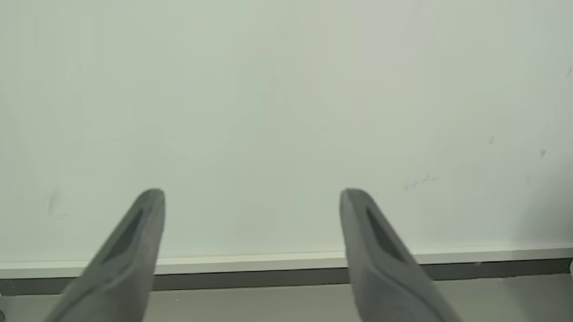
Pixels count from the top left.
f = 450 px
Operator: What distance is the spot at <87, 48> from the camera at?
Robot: That's 0.555 metres.
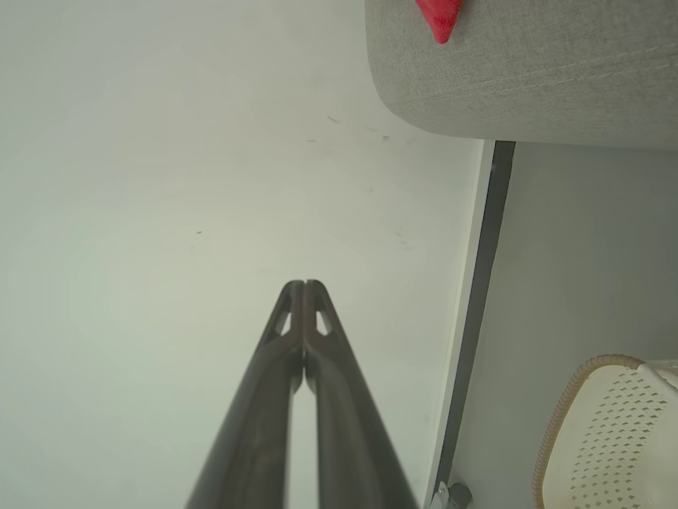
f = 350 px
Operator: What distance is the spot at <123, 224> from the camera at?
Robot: That's 0.588 metres.
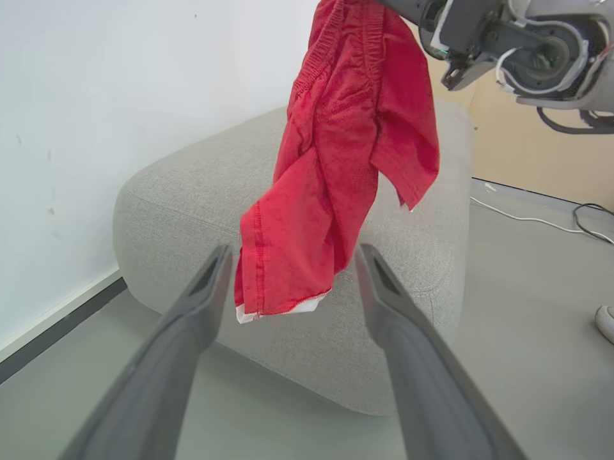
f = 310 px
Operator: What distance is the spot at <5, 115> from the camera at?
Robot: That's 0.412 metres.
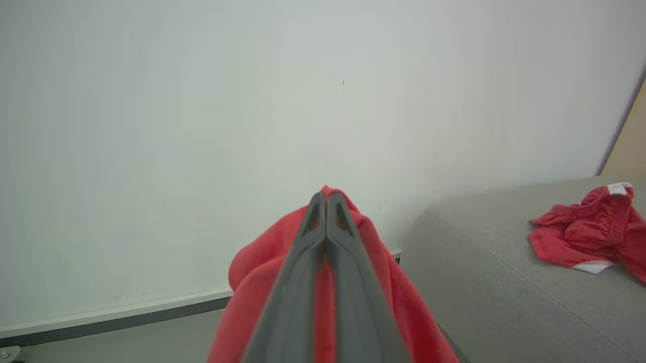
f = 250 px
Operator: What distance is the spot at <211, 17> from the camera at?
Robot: That's 0.416 metres.
